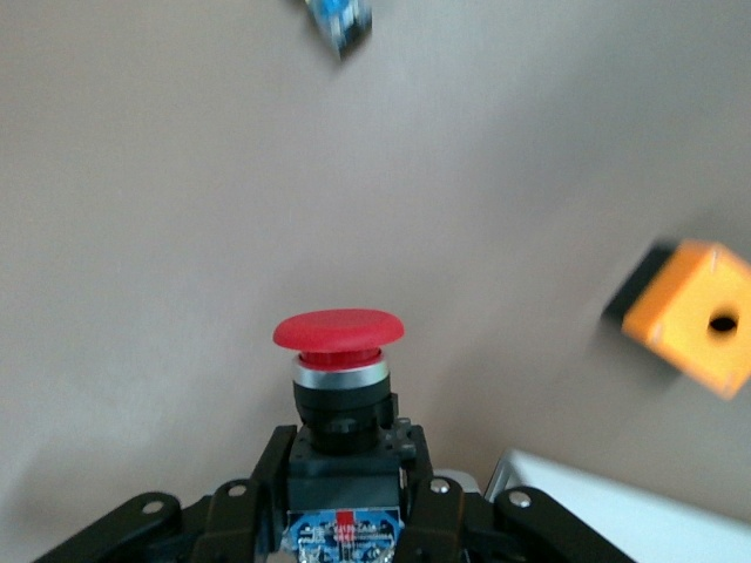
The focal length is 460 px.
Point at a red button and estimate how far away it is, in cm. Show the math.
Pixel: (335, 339)
Opposite edges: (273, 339), (397, 339)
Span in the image = 397 - 273 = 124 px
Real span ~ 3.9 cm
Depth = focal length * real span / span in the image = 460 * 3.9 / 124 = 14.5 cm
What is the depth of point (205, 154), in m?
0.334
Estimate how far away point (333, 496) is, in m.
0.131
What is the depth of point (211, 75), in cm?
32.4
